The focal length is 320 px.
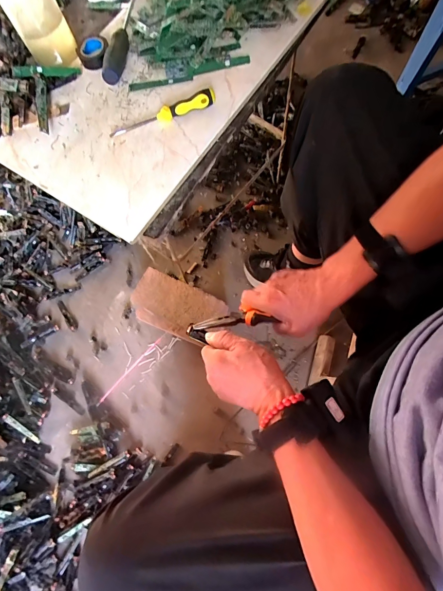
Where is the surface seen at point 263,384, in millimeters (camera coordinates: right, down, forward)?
(43, 95, 338)

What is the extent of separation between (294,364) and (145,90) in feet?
2.049

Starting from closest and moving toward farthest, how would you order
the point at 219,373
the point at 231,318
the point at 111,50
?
1. the point at 219,373
2. the point at 231,318
3. the point at 111,50

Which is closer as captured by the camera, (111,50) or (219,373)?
(219,373)

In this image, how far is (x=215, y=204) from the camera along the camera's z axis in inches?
36.30

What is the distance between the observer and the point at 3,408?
29.53 inches

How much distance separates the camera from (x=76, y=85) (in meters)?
0.498

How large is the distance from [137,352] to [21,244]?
0.453 metres

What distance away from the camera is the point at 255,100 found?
1.581 ft

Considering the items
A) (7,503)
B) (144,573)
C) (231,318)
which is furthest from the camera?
(7,503)

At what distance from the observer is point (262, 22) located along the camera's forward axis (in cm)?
50.6

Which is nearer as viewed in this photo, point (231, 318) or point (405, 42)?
point (231, 318)

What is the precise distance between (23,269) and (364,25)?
3.769 feet

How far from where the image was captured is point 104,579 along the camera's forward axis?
0.850ft

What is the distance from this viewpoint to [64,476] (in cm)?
70.5

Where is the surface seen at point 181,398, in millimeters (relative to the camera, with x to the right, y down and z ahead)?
(-99, 253, 762)

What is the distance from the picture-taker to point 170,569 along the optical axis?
260mm

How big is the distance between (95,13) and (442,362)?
2.415ft

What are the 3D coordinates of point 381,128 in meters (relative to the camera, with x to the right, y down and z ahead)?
(0.185, -0.192, 0.387)

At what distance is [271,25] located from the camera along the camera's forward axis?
1.668 feet

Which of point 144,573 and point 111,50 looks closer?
point 144,573

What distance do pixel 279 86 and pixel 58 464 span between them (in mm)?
1162

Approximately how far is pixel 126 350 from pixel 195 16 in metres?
0.672
